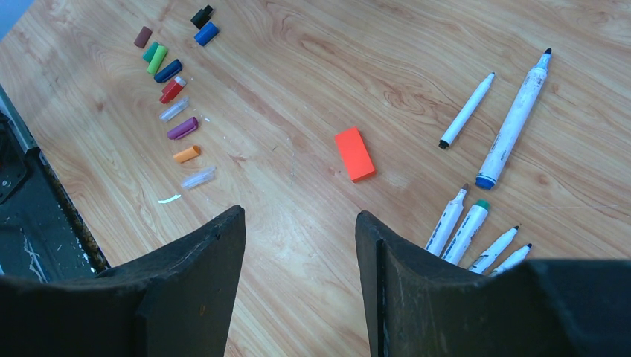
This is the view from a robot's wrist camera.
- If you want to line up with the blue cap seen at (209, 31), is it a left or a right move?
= left
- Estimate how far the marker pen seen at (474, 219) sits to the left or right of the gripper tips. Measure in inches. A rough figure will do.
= 5 to the right
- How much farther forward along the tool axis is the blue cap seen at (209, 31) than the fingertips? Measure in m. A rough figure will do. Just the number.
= 0.33
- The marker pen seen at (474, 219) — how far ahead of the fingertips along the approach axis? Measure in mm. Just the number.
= 59
